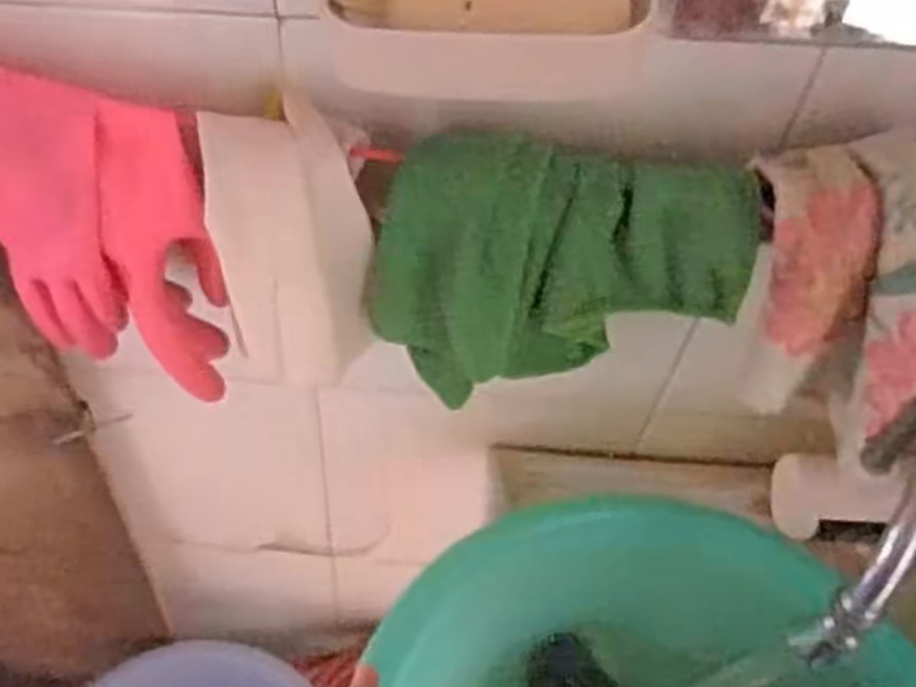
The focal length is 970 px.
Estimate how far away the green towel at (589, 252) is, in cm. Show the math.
Edges: (368, 270), (755, 268)
True size: about 19.7 cm
Size in pixels = sqrt((755 - 368)^2 + (270 - 268)^2) = 387 px
Distance from the camera = focal length * true size / size in pixels = 970 * 19.7 / 387 = 49.4 cm
